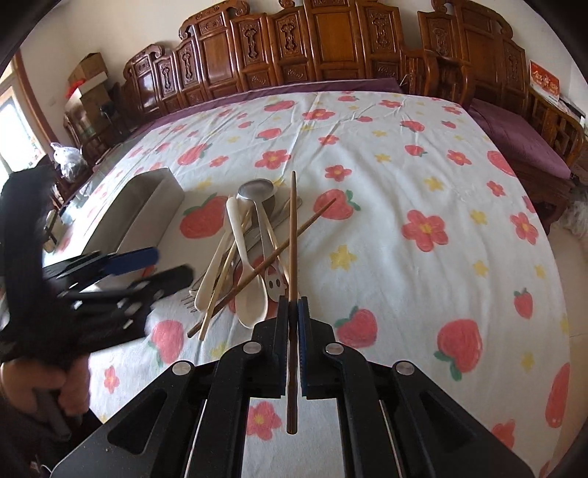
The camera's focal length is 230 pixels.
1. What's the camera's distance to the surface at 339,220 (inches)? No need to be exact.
10 in.
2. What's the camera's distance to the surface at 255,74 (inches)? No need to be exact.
39 in.
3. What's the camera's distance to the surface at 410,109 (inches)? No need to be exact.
15 in.
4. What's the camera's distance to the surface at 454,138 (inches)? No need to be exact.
12 in.
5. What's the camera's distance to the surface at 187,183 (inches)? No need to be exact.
14 in.
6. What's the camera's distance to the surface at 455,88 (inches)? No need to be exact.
19 in.
